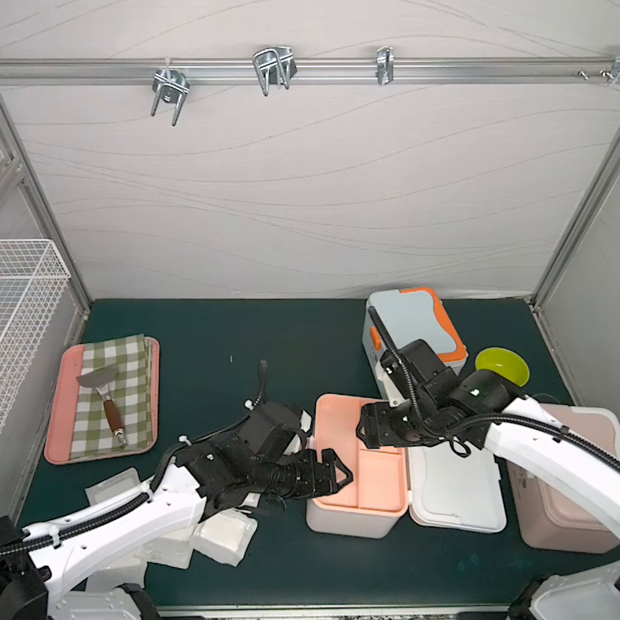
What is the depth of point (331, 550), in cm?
84.5
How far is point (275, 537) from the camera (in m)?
0.85
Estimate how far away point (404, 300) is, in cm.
103.5
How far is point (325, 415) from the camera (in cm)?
89.0
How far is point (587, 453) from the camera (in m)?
0.48
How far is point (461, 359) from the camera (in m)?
0.94
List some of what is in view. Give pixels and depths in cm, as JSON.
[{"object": "green checkered cloth", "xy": [131, 391], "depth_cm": 105.0}, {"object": "spatula with wooden handle", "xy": [107, 375], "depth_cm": 108.2}]
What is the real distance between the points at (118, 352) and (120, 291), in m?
0.21
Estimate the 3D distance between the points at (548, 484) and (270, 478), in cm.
33.7
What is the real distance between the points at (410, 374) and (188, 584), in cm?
53.3
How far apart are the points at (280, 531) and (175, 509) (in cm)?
39.0
